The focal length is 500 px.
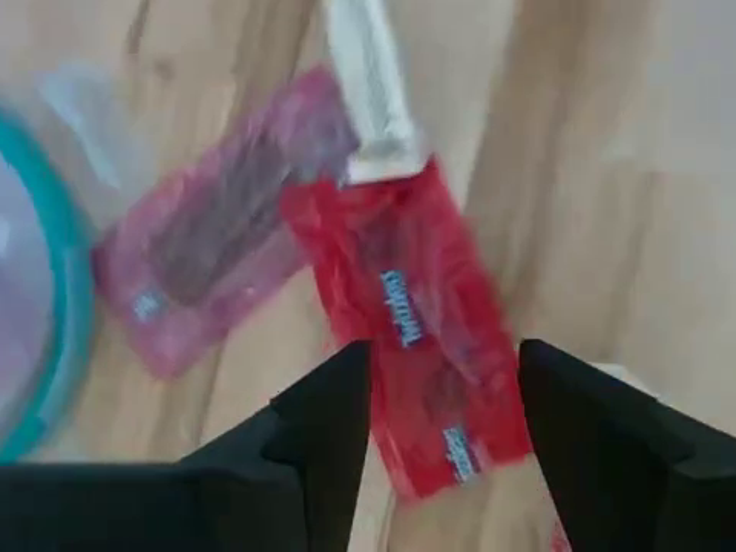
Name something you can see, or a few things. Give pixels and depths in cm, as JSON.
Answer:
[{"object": "cream stick", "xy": [368, 85], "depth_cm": 16.0}, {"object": "pink packet", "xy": [210, 244], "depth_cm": 16.9}, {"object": "red packet", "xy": [410, 338], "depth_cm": 15.9}]

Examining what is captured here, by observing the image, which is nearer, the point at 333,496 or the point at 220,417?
the point at 333,496

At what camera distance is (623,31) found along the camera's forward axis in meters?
0.155

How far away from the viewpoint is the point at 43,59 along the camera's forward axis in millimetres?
177

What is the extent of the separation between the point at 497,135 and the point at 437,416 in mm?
93

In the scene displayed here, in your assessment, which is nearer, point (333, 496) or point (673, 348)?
point (333, 496)

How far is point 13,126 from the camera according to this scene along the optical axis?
0.176 meters

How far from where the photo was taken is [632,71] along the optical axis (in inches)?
6.09

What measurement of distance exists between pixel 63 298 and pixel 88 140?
5.4 cm

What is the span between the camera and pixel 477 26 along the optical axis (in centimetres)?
16.0

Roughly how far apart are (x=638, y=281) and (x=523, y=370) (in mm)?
78

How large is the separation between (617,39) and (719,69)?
0.035 m

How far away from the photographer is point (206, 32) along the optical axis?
0.561 ft

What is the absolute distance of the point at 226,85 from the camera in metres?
0.170

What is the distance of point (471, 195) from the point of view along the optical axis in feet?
0.526

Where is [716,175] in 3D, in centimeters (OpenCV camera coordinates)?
(11.3, -3.3, 15.2)

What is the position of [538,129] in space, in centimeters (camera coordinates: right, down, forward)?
(5.6, -4.8, 15.8)
